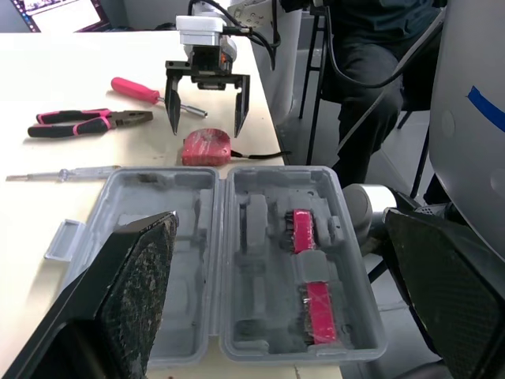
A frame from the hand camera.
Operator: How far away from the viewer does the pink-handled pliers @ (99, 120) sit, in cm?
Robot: approx. 40.1 centimetres
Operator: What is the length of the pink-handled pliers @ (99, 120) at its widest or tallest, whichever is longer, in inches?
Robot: approx. 6.0 inches
